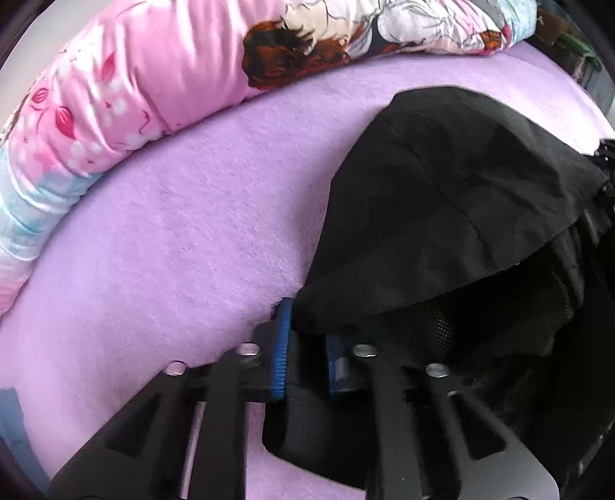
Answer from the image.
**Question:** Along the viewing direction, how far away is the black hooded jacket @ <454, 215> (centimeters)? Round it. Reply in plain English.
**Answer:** The distance from the camera to the black hooded jacket @ <454, 215> is 9 centimeters.

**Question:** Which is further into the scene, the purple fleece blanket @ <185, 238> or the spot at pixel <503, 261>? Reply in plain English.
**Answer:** Depth comparison of the purple fleece blanket @ <185, 238> and the spot at pixel <503, 261>: the farther is the purple fleece blanket @ <185, 238>.

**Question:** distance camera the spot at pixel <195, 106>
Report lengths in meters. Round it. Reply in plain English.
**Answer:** Relative to the camera, the spot at pixel <195, 106> sits at a depth of 0.18 meters.

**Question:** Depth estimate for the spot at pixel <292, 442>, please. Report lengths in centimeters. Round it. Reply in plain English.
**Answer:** The range from the camera to the spot at pixel <292, 442> is 7 centimeters.

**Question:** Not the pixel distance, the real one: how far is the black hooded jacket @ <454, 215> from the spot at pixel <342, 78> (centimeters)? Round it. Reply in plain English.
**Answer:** Measured point to point, the black hooded jacket @ <454, 215> and the spot at pixel <342, 78> are 21 centimeters apart.

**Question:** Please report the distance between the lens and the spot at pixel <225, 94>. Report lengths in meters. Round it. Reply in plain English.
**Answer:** The spot at pixel <225, 94> lies at roughly 0.19 meters from the camera.

